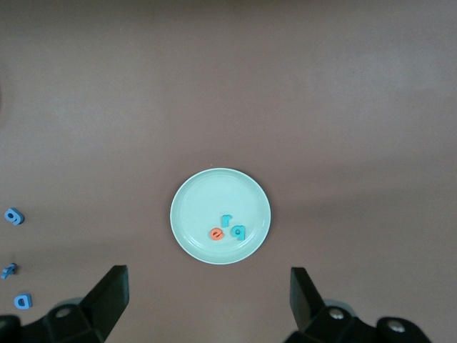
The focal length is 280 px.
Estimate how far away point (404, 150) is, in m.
0.561
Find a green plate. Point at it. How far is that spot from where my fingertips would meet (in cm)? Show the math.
Where the fingertips would meet: at (212, 273), depth ~ 16.4 cm
Green plate: at (221, 199), depth ~ 56.3 cm
Ahead = object depth - fingertip depth = 56.3 - 16.4 = 39.9 cm
Right of the fingertips ~ -0.7 cm
Down from the fingertips ~ -0.5 cm
Straight-line distance = sqrt(ahead**2 + right**2 + down**2) = sqrt(39.9**2 + (-0.7)**2 + (-0.5)**2) = 39.9 cm
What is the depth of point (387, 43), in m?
0.527
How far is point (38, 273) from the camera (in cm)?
57.8
